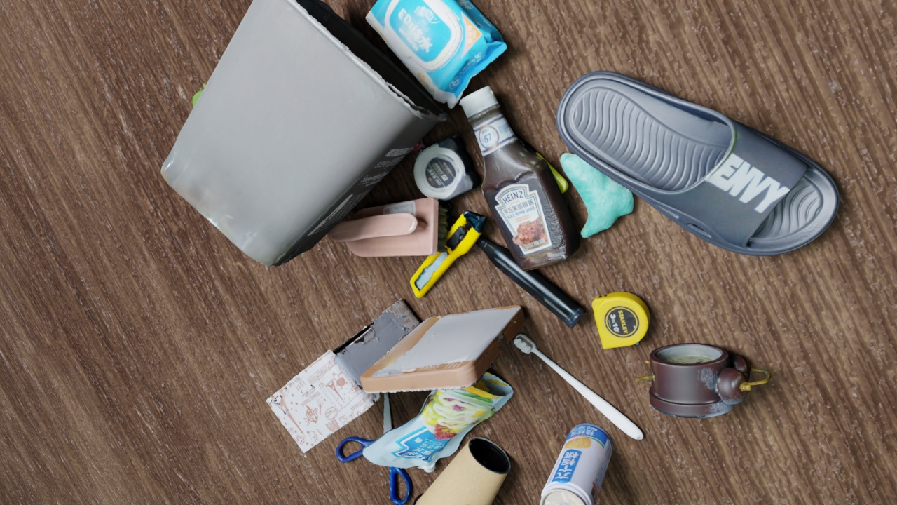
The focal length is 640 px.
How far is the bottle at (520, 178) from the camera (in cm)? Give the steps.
Opposite edges: (475, 91), (554, 263)
Physical size parallel to the image plane ~ 20.0 cm
Size in pixels = sqrt((554 - 475)**2 + (263 - 91)**2) = 189 px
Depth = focal length * physical size / size in pixels = 640 * 20.0 / 189 = 67.7 cm
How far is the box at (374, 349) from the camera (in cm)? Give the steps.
Opposite edges: (271, 409), (521, 308)
Physical size parallel to the image plane ~ 30.7 cm
Size in pixels = sqrt((521 - 271)**2 + (409 - 308)**2) = 270 px
Depth = focal length * physical size / size in pixels = 640 * 30.7 / 270 = 72.8 cm
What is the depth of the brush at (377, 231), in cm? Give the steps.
Opposite edges: (330, 231), (439, 227)
Physical size parallel to the image plane ~ 12.5 cm
Size in pixels = sqrt((439 - 330)**2 + (231 - 227)**2) = 109 px
Depth = focal length * physical size / size in pixels = 640 * 12.5 / 109 = 73.4 cm
